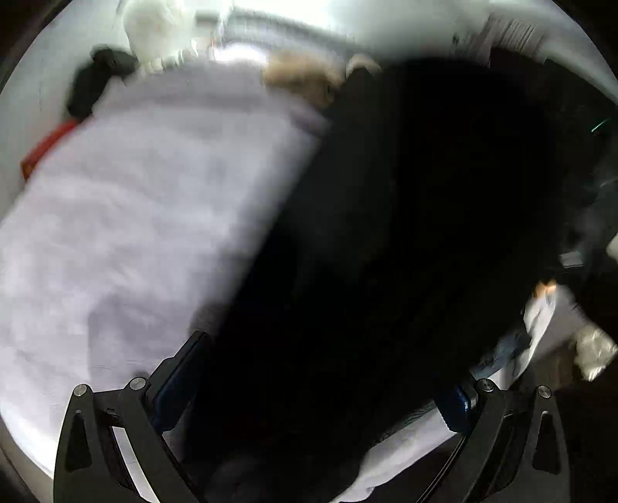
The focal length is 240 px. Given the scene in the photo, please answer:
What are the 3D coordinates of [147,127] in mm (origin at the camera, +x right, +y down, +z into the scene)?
(-218, -179, 224)

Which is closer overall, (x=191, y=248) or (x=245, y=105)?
(x=191, y=248)

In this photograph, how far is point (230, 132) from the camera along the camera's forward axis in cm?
27.9

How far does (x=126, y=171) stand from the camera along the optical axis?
0.173 meters

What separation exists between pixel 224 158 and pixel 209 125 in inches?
3.75

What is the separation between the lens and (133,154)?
188 mm

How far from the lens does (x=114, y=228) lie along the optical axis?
0.139 metres

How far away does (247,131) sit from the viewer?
0.298 m

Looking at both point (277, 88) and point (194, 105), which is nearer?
point (194, 105)

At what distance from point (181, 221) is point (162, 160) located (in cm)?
9.4

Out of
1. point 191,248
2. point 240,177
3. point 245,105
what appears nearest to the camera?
point 191,248

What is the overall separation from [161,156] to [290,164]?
0.520ft

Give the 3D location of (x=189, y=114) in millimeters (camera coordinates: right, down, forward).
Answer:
(-186, -225, 278)

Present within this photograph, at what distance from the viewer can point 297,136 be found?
1.133ft

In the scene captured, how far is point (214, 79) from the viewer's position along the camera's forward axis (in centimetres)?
38.0

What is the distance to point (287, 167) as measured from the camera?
0.276m

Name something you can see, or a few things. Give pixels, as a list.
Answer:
- black pants (386, 252)

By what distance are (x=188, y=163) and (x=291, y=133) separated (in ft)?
0.635
